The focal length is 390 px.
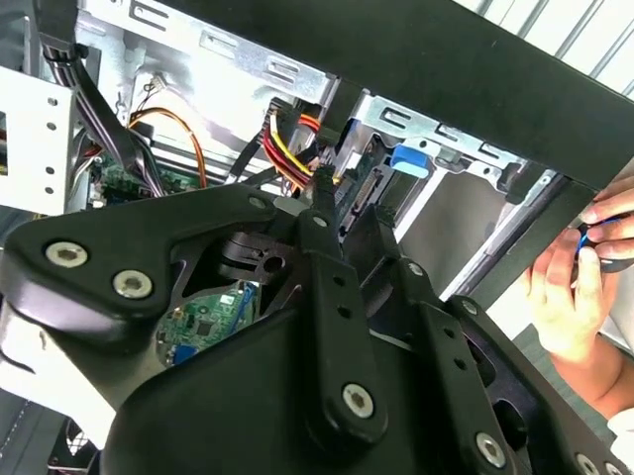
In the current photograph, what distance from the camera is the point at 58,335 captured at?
63 mm

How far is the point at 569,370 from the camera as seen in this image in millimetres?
532

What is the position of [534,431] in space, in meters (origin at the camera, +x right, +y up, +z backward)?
(0.050, -0.045, -0.088)

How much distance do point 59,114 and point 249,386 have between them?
0.137 m

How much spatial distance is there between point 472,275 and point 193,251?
0.162 metres

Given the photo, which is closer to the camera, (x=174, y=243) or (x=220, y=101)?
(x=174, y=243)

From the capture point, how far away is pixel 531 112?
0.149 m

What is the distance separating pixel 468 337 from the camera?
11.2cm

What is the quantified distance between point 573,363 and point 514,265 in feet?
1.389

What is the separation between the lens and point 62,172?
0.525 ft

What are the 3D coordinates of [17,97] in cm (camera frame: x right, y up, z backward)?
(-10.8, 5.0, -14.0)

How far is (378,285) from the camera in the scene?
4.96 inches

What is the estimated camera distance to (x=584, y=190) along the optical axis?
0.569 feet

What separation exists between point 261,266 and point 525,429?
3.07 inches

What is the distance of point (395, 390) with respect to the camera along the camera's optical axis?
7.8 centimetres

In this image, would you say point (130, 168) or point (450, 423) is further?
point (130, 168)

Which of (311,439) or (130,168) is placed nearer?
(311,439)

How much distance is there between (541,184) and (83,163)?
1.012ft

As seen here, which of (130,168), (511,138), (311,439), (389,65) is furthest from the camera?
(130,168)

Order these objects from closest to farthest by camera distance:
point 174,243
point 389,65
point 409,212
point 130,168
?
point 174,243
point 389,65
point 409,212
point 130,168

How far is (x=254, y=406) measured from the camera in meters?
0.062

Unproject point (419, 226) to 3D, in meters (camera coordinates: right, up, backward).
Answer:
(0.080, 0.007, -0.301)

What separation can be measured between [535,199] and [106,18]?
18.5cm
